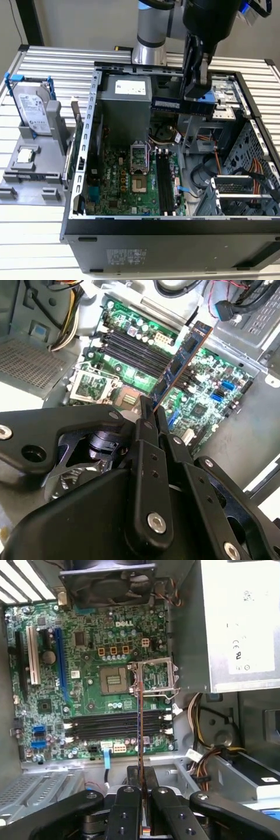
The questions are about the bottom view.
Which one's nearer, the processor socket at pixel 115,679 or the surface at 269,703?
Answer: the surface at 269,703
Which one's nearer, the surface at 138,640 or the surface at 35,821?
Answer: the surface at 35,821
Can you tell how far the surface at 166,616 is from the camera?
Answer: around 35.8 cm
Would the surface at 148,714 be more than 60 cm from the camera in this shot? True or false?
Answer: false
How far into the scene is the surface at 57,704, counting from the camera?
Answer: around 34.9 cm
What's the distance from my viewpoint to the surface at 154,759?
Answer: around 36.8 cm
